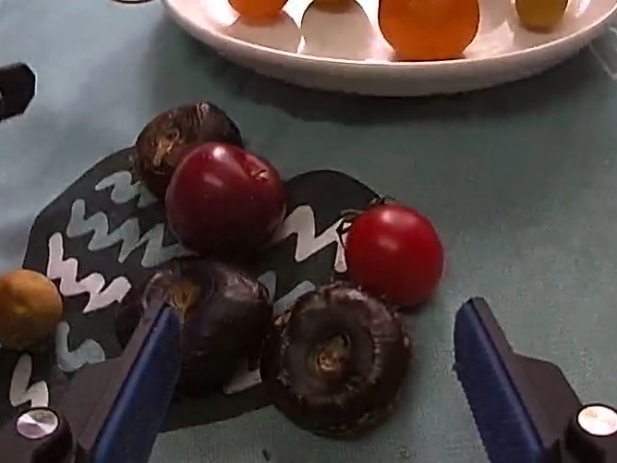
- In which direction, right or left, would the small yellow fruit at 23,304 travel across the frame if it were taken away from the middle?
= left
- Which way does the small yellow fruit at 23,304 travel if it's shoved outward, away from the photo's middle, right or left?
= left
